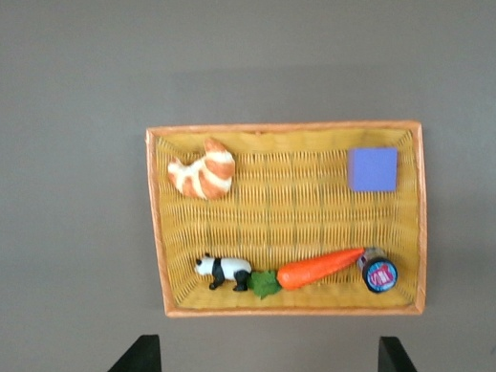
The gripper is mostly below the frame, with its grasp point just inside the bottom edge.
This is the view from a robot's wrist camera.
- the orange-and-white striped croissant-like toy lateral offset from the fingertips: Left by 118 millimeters
- claw tip to the basket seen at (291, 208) distance: 441 millimeters
- the orange-and-white striped croissant-like toy vertical misalignment, end effector frame: Up by 84 millimeters
- gripper advance to level with the orange-and-white striped croissant-like toy: 391 millimeters
